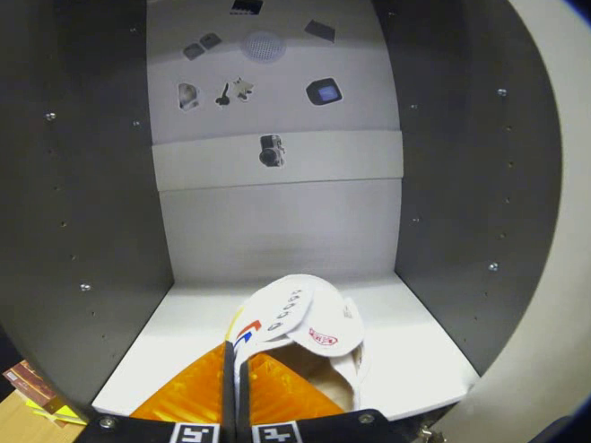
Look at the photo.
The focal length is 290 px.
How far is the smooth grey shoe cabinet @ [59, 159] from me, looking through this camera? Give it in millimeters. 167
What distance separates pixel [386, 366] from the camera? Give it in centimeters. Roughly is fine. 23
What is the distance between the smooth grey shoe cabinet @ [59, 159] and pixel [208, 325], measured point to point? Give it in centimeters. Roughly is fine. 25
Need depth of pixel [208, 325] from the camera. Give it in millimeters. 303
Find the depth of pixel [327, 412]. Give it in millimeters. 82
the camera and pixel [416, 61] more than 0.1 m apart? Yes
